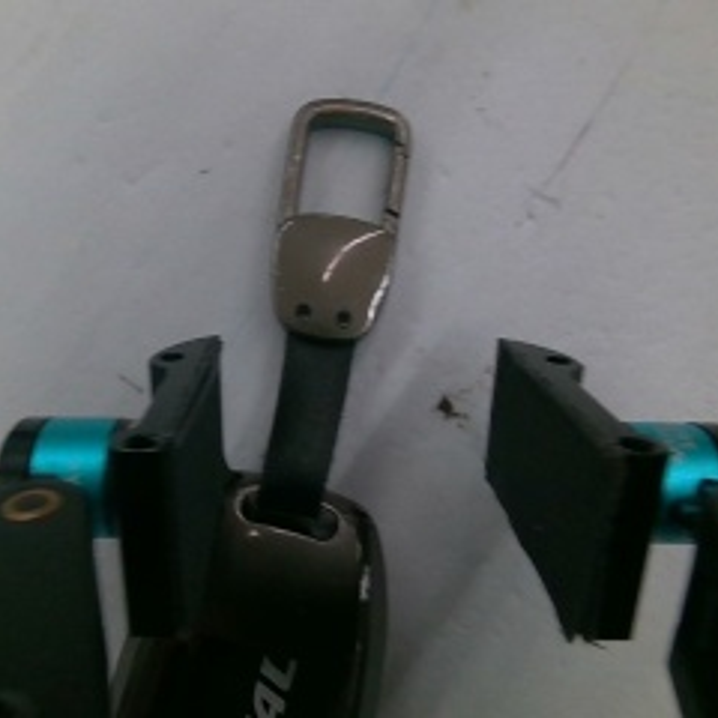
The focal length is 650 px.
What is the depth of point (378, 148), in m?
0.12
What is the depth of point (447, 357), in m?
0.12
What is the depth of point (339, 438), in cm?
11.7
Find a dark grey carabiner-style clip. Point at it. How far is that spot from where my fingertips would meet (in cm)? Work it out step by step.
Where the fingertips would meet: at (351, 402), depth ≈ 11.4 cm
Dark grey carabiner-style clip: at (333, 249), depth ≈ 11.0 cm
Ahead = object depth − fingertip depth = 11.0 − 11.4 = -0.4 cm
Right of the fingertips ≈ -0.3 cm
Down from the fingertips ≈ -2.6 cm
Distance = √(ahead² + right² + down²) = √((-0.4)² + (-0.3)² + (-2.6)²) = 2.6 cm
